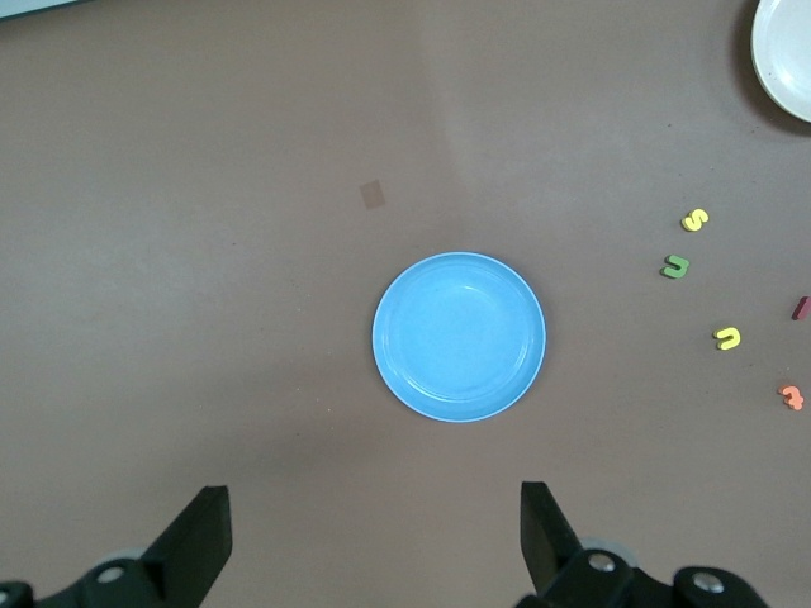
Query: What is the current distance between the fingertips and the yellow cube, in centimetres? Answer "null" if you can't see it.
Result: null
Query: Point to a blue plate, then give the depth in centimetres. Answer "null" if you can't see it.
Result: (459, 335), 58.4 cm
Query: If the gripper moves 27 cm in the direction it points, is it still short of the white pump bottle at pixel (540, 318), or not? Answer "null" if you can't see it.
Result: null
